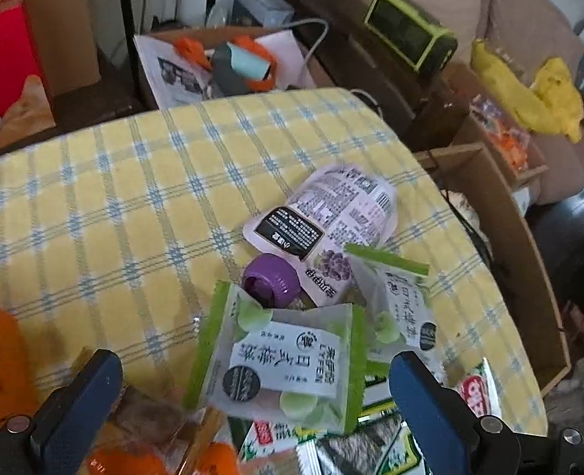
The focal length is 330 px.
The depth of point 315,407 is 14 cm.
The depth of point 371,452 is 14 cm.
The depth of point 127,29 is 59 cm.
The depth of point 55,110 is 45 cm.
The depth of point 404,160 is 29 cm.
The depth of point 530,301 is 42 cm.
